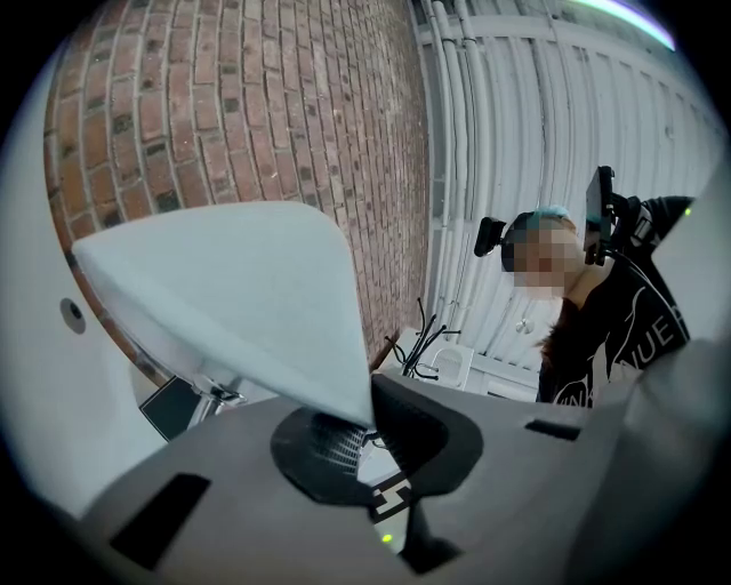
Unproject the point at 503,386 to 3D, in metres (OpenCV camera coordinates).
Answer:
(1.927, 1.370, 1.879)

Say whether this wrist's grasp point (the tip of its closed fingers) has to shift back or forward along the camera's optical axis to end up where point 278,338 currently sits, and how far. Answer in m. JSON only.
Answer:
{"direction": "back", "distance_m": 0.050}

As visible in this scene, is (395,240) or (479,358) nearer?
(395,240)

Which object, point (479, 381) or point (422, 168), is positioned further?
point (479, 381)

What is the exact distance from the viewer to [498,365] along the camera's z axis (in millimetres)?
2039

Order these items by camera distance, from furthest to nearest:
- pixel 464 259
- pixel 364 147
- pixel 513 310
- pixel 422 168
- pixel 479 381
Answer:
pixel 479 381 > pixel 513 310 > pixel 464 259 > pixel 422 168 > pixel 364 147

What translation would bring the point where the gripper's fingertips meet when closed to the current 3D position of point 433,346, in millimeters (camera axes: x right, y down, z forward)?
(482, 364, 1080)

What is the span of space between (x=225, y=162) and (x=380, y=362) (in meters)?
1.377

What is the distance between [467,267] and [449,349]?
0.752m

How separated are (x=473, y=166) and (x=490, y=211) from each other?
1.839ft

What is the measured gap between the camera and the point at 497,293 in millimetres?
1710

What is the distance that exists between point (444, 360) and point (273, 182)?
1309 mm

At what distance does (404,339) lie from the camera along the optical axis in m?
1.274

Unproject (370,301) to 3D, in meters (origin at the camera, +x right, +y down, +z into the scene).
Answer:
(0.021, 0.059, 0.913)

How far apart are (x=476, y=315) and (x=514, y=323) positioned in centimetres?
48.7

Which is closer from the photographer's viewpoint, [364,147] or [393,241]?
[364,147]

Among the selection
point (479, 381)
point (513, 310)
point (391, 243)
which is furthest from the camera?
point (479, 381)

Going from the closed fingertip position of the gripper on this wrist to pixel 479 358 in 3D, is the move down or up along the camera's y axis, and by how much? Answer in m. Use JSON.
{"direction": "down", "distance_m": 0.960}

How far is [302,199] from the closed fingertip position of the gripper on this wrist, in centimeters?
49.6

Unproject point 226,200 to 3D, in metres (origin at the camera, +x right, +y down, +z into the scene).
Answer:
(-0.302, -0.194, 0.288)

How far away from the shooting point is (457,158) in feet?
3.300

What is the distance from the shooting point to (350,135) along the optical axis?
0.498 m

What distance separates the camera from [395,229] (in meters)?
0.952

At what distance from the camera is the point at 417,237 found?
4.200 ft

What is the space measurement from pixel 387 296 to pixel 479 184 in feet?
3.555

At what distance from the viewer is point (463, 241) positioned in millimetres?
1363

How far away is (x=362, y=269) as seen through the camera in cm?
78.0
